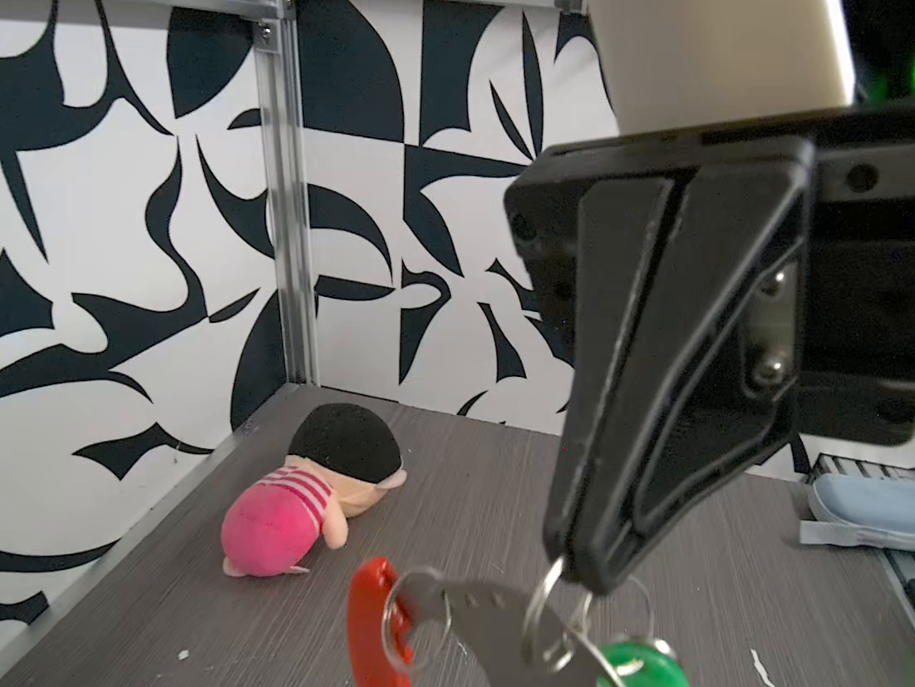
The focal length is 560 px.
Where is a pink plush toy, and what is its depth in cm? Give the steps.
Location: (340, 472)
Opposite edges: (277, 470), (347, 537)
Size in the image = sqrt((347 - 277)^2 + (537 - 470)^2) = 97 px
Actual size ≈ 8.5 cm
Distance from the camera = focal length * actual size / size in the image = 560 * 8.5 / 97 = 49.1 cm
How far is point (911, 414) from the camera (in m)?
0.126
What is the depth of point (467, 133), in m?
0.648
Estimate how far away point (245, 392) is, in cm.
72.1
